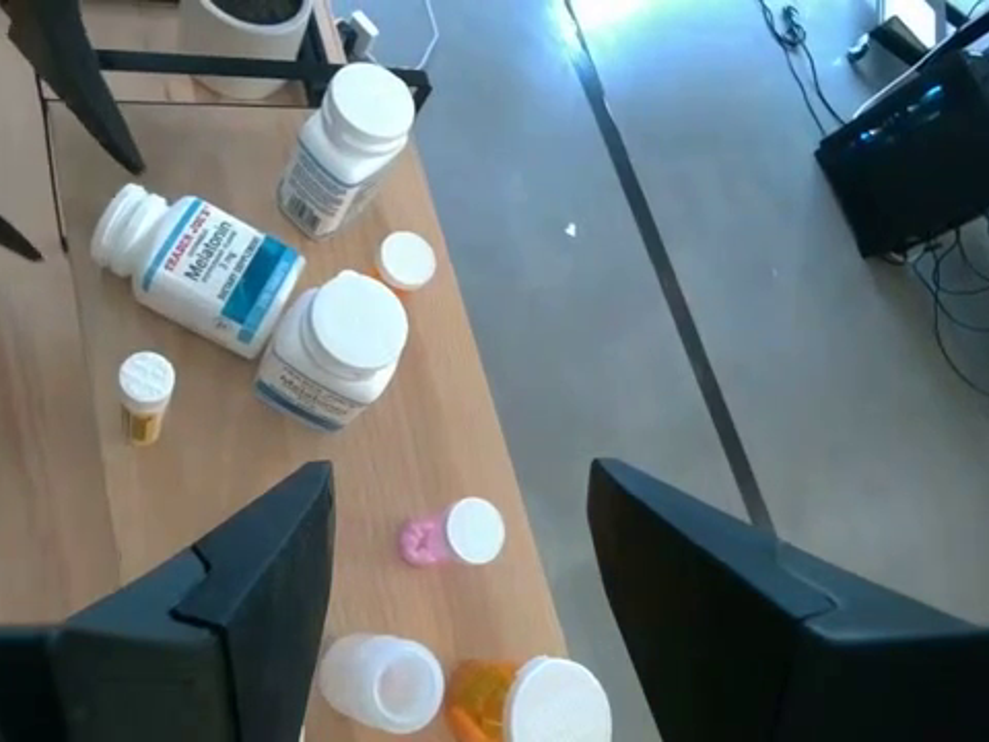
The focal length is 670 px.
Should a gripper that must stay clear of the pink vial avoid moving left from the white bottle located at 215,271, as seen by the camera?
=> no
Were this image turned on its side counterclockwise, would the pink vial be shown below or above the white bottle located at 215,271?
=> above
